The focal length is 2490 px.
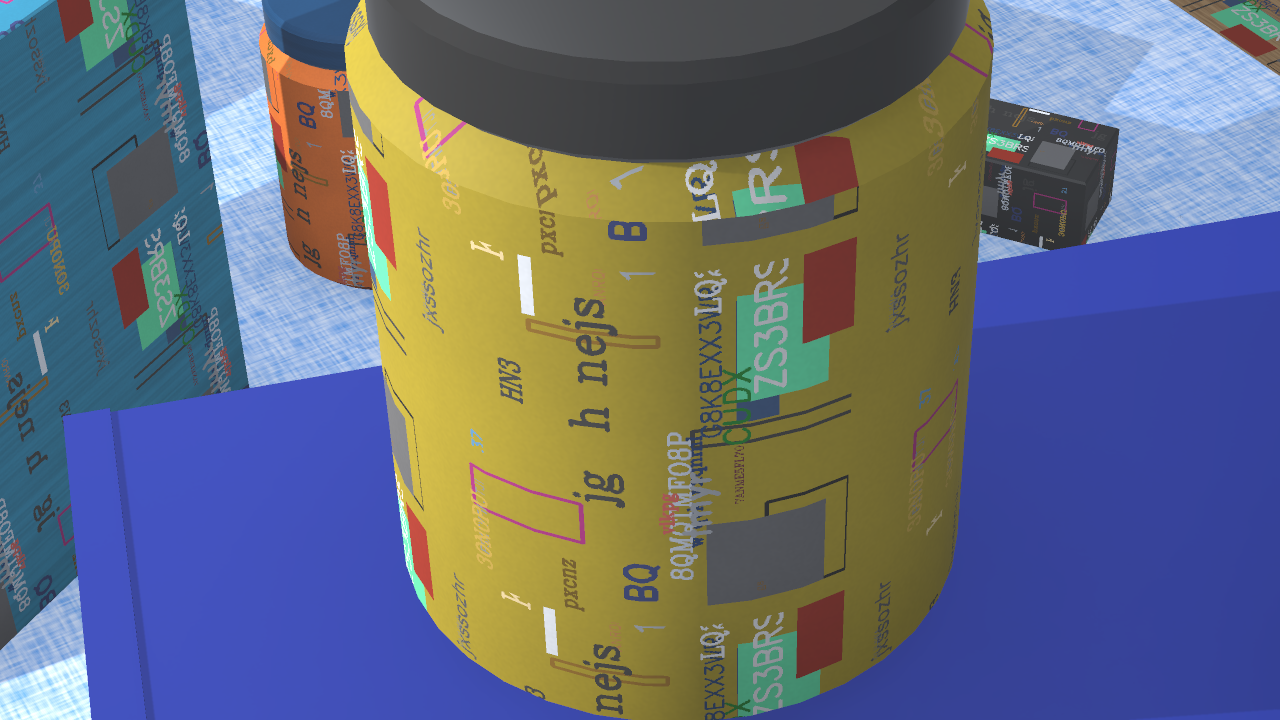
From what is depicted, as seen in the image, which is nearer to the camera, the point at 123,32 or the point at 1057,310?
the point at 1057,310

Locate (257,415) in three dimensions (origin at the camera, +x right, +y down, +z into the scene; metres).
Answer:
(-0.067, 0.010, 0.433)

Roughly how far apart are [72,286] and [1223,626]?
494 mm

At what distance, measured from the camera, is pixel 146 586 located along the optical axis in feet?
1.32

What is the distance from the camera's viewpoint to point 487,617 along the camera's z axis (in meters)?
0.37

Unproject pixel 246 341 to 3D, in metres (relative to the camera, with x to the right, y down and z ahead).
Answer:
(-0.149, -0.007, 0.943)

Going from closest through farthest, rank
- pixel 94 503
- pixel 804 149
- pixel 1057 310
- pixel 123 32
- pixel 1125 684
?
pixel 804 149 → pixel 1125 684 → pixel 94 503 → pixel 1057 310 → pixel 123 32

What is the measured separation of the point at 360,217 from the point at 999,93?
0.29m

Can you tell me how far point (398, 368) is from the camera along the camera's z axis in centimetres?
35.6

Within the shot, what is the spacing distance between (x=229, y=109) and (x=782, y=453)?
764 millimetres

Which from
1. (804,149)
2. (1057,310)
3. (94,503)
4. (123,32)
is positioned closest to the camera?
(804,149)

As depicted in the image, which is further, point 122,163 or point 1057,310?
point 122,163

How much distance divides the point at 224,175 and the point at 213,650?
0.66 metres

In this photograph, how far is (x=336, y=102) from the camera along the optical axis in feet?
2.96

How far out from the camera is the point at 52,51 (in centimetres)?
75.2

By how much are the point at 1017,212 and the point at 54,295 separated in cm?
38.0

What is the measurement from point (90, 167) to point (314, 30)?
0.14 m

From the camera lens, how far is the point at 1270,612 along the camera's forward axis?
1.280ft

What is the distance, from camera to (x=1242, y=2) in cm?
249.3

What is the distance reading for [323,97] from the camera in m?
0.90

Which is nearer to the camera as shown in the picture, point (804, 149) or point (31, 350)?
point (804, 149)

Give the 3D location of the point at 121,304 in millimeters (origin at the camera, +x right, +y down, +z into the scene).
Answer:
(-171, -18, 822)

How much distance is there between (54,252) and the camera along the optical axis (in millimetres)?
782
